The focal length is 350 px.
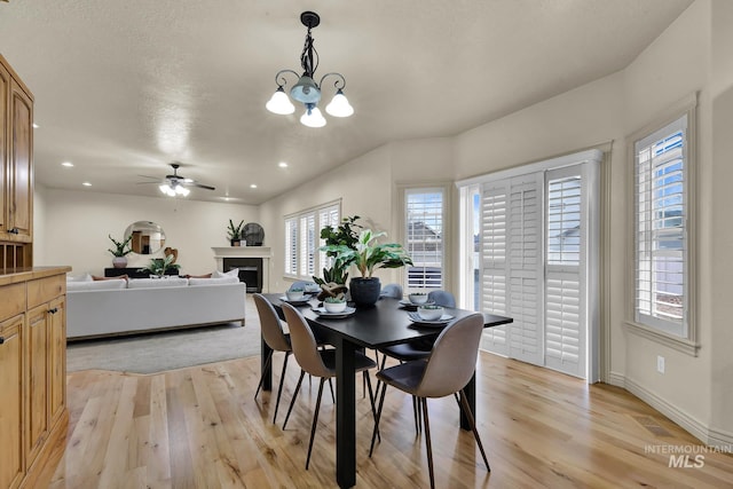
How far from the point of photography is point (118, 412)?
246cm

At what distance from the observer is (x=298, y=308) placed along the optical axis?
236 centimetres

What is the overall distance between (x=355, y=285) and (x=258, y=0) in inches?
72.8

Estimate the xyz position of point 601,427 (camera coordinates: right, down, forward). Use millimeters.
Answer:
(1525, 1188, 2240)

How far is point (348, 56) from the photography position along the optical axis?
2.60m

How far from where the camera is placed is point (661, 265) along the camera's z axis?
8.06ft

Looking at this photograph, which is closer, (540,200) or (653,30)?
(653,30)

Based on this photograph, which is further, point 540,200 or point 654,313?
point 540,200

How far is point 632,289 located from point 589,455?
1435 millimetres

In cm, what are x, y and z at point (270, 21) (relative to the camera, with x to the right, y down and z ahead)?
(-61, -142, 219)

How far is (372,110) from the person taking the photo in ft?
11.8

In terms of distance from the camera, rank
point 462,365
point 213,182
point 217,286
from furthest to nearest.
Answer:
point 213,182 > point 217,286 > point 462,365

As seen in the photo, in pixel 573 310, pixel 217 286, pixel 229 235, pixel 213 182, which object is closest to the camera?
pixel 573 310

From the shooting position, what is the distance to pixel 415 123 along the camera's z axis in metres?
3.91

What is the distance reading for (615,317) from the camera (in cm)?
293

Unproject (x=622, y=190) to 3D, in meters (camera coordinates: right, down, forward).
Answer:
(2.13, -0.45, 2.88)

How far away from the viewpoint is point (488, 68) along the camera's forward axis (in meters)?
2.78

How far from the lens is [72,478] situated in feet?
5.73

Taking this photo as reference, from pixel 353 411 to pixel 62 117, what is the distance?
4.33m

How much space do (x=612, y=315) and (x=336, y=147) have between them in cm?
368

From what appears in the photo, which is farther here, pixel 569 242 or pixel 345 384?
pixel 569 242

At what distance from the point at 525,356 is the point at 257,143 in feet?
13.5

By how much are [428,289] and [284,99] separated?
2959mm
